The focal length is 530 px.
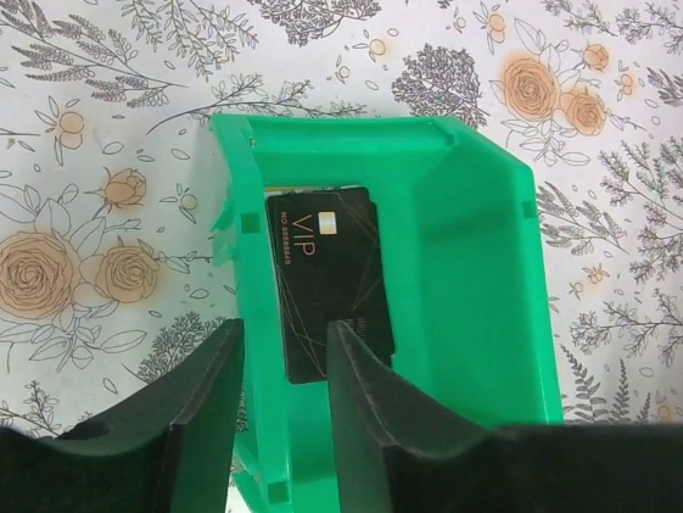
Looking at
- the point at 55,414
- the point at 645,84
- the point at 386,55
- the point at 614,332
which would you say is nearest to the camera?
the point at 55,414

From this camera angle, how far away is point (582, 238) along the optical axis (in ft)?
1.061

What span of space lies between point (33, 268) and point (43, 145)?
0.056 m

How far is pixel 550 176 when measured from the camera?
0.321 metres

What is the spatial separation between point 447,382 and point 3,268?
21.2cm

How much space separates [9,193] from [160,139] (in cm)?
7.1

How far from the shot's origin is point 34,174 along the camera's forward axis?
222mm

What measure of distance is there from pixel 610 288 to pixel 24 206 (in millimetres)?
321

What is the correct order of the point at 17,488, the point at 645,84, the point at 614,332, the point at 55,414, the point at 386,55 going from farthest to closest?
the point at 645,84 → the point at 614,332 → the point at 386,55 → the point at 55,414 → the point at 17,488

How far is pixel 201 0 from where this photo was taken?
10.17 inches

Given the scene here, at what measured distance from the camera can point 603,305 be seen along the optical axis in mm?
323

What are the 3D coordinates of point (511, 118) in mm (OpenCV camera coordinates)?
(98, -80, 316)

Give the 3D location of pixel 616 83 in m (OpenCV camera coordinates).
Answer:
(0.172, -0.109, 0.346)

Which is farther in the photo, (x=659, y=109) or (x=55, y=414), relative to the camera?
(x=659, y=109)

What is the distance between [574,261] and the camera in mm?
319

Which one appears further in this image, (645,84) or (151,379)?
(645,84)

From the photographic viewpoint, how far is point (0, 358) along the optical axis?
0.210 metres

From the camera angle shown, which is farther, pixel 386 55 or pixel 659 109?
pixel 659 109

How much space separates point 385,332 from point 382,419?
0.182 meters

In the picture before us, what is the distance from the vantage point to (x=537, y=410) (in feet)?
0.708

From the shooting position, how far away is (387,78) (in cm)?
29.0

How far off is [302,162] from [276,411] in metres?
0.113

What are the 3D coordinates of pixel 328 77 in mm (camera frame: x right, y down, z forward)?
(-8, -94, 278)
